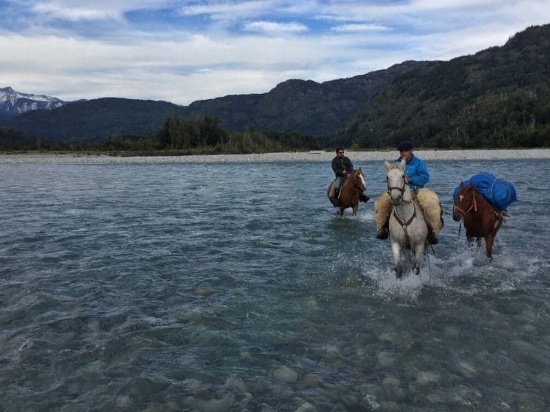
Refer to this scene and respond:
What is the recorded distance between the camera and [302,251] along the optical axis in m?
12.1

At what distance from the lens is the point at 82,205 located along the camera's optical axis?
69.8 ft

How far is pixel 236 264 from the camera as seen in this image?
35.4 ft

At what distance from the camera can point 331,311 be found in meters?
7.80

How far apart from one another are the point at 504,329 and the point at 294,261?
531 cm

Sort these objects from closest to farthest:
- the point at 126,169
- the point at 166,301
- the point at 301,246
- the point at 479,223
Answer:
the point at 166,301 < the point at 479,223 < the point at 301,246 < the point at 126,169

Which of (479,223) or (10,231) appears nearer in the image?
(479,223)

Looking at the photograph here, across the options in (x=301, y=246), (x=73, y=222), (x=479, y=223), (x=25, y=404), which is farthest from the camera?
(x=73, y=222)

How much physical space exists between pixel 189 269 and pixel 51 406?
5.48 meters

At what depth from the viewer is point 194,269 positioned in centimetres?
1040

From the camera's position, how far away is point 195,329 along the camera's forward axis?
704cm

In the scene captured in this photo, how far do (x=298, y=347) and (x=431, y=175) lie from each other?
3321cm

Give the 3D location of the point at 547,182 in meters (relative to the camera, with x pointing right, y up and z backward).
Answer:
(18.68, 1.58, -28.40)

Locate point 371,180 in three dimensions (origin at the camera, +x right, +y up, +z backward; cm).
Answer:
(818, 218, -3490)

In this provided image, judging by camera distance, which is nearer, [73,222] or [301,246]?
[301,246]

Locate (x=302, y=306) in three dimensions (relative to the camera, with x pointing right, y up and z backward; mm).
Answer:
(543, -1971, -8039)

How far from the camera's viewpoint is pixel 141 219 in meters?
17.4

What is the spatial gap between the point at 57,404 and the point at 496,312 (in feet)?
23.8

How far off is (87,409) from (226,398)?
5.53ft

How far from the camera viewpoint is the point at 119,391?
534 cm

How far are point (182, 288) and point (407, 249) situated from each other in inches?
203

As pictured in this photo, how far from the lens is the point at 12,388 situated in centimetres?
536

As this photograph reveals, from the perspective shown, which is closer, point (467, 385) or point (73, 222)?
point (467, 385)
